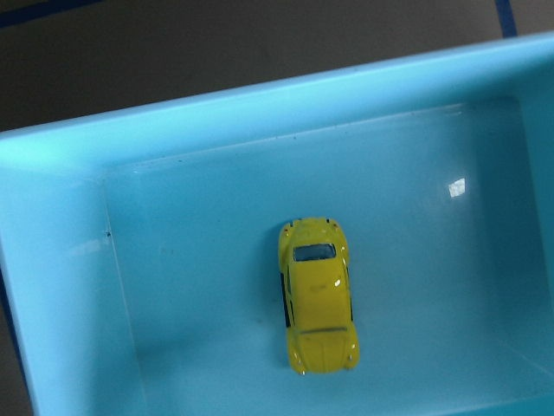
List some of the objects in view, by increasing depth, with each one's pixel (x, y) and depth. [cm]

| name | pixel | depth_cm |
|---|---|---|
| yellow toy car | [313, 256] | 25.3 |
| blue plastic bin | [138, 265] | 28.5 |

